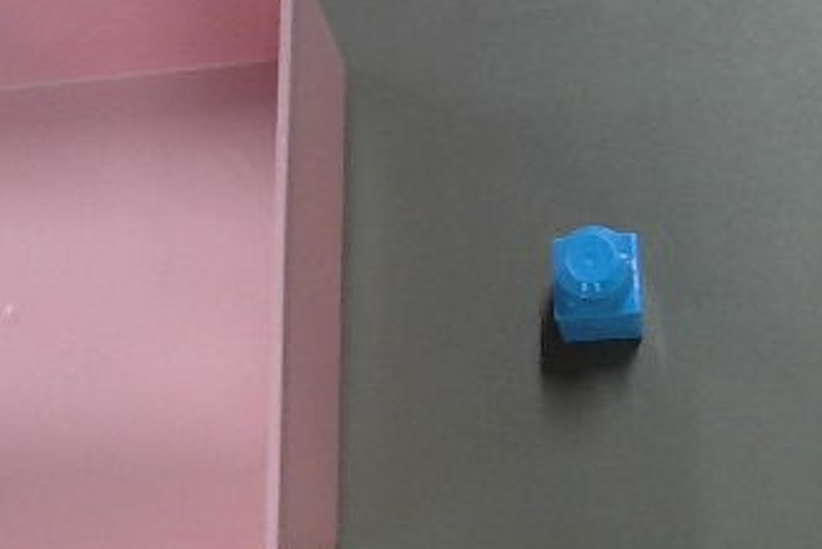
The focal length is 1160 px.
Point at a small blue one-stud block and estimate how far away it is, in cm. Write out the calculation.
Location: (597, 289)
Edges: (552, 284), (642, 284)
Span in the image = 642 - 552 = 90 px
Physical span ≈ 3.3 cm
Distance from the camera = focal length × physical span / span in the image = 1160 × 3.3 / 90 = 42.5 cm
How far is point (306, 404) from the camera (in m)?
0.413
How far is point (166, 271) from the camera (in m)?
0.506
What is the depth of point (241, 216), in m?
0.502
